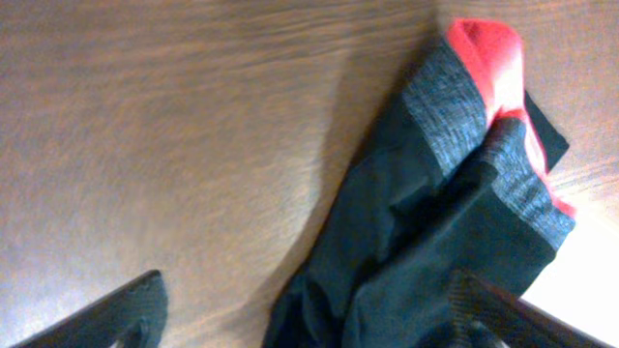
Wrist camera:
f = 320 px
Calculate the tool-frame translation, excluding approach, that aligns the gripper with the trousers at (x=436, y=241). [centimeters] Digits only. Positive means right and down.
(7.8, 4.9)
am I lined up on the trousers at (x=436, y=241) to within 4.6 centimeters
no
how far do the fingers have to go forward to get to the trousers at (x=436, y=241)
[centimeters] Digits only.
8.5
